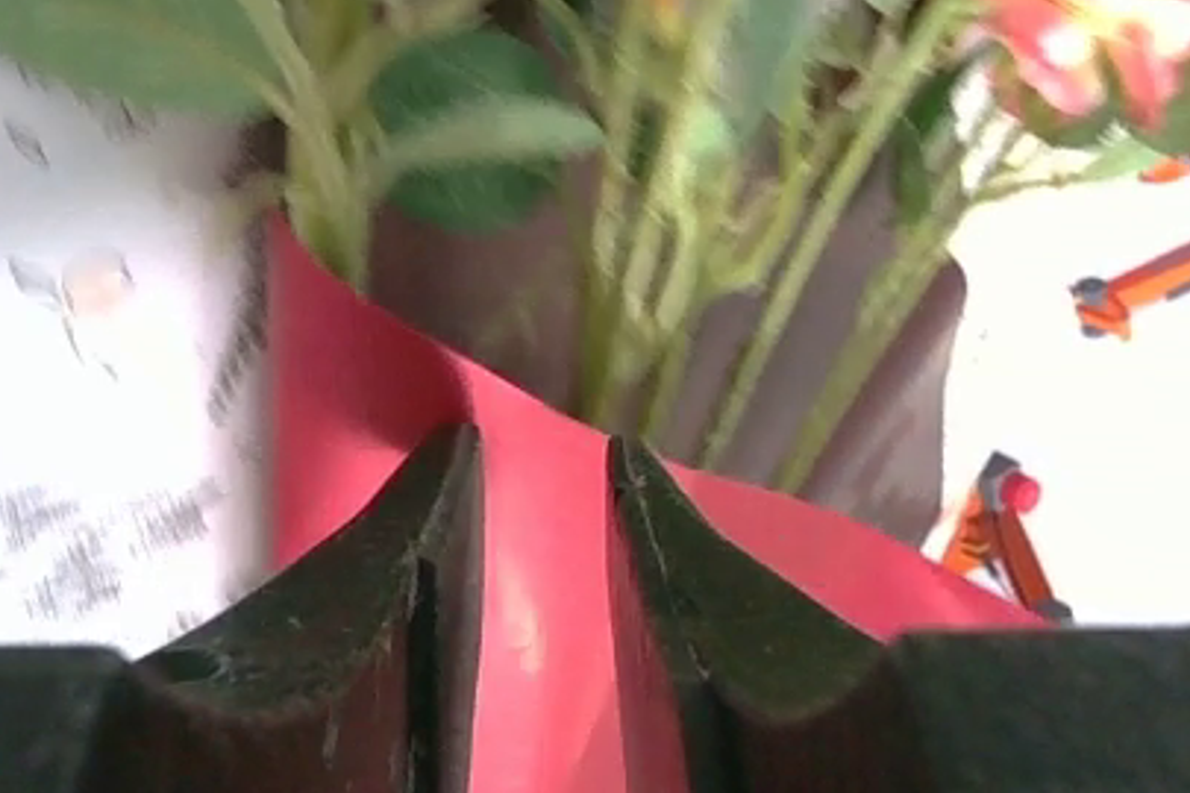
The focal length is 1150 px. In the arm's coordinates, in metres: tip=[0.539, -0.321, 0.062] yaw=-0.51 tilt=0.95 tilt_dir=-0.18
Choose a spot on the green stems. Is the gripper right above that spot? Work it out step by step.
Green stems: pixel (721, 42)
Going straight down, the gripper lands at: (490, 426)
Offset right in the picture: about 0.037 m
Offset up in the picture: about 0.045 m
Picture right, in the arm's axes = (cos(yaw), sin(yaw)) = (cos(-0.51), sin(-0.51)) = (0.873, -0.488)
Picture up, in the arm's axes = (-sin(yaw), cos(yaw)) = (0.488, 0.873)
Move = offset right * picture right + offset up * picture up = 0.037 * (0.873, -0.488) + 0.045 * (0.488, 0.873) = (0.054, 0.021) m
New position = tip + move = (0.539, -0.321) + (0.054, 0.021) = (0.593, -0.300) m
Distance to move = sqrt(0.054^2 + 0.021^2) = 0.058 m
Lined up (within 0.02 m)? 0.058 >= 0.02, so no
